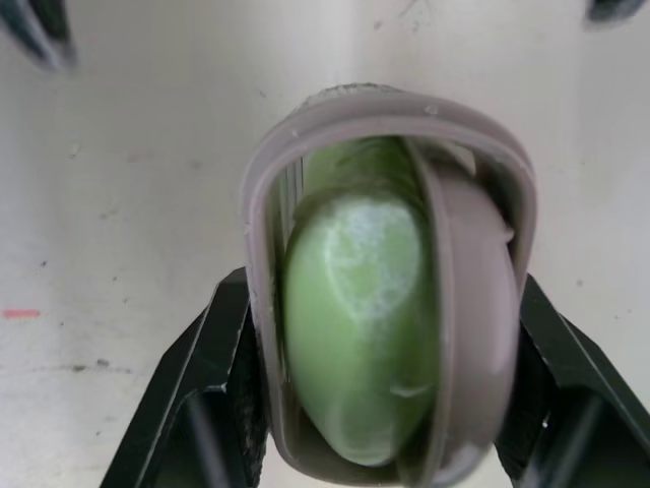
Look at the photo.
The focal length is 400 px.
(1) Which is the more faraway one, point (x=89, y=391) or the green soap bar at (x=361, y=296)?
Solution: point (x=89, y=391)
